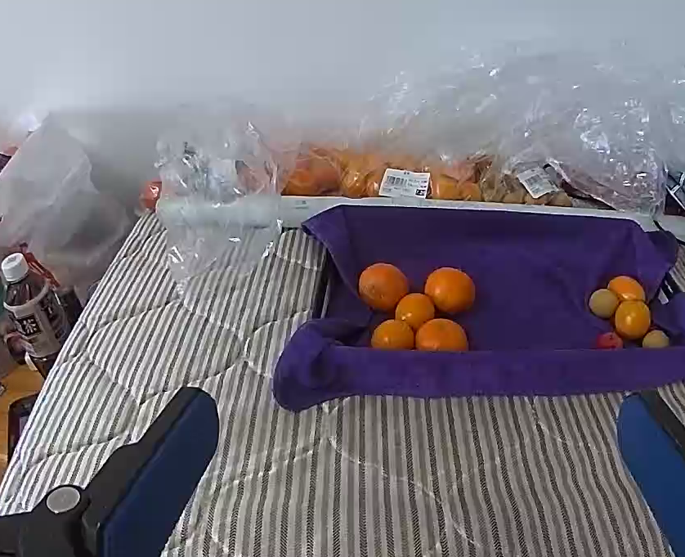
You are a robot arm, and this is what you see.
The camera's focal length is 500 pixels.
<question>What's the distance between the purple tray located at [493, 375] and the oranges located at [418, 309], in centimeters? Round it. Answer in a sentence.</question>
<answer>Going straight from the purple tray located at [493, 375] to the oranges located at [418, 309] covers 8 centimeters.</answer>
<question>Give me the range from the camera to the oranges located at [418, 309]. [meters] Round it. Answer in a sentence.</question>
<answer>In camera coordinates, the oranges located at [418, 309] has a depth of 0.40 meters.</answer>
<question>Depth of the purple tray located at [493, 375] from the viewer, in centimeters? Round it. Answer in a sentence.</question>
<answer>The distance between the lens and the purple tray located at [493, 375] is 35 centimeters.</answer>
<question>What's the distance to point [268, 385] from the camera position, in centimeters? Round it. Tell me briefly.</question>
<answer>In camera coordinates, point [268, 385] has a depth of 38 centimeters.</answer>
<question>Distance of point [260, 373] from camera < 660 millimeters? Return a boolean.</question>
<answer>true</answer>
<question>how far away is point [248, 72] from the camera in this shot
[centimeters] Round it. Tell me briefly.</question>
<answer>From the lens, point [248, 72] is about 61 centimeters away.</answer>
